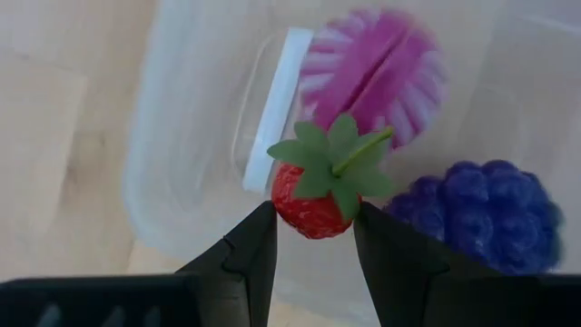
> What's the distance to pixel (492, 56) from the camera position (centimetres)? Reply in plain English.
Looking through the camera, pixel (492, 56) is about 13.7 cm away.
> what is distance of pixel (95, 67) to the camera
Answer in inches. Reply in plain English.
The camera is separated from pixel (95, 67) by 6.0 in.
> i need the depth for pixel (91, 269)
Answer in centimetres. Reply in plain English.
Pixel (91, 269) appears at a camera distance of 16.2 cm.
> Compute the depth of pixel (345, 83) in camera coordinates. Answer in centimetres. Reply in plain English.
The distance from the camera to pixel (345, 83) is 10.0 cm.
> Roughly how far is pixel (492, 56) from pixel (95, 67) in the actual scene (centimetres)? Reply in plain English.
The estimated distance from pixel (95, 67) to pixel (492, 56) is 19.8 cm.
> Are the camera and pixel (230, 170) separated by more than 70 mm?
Yep.
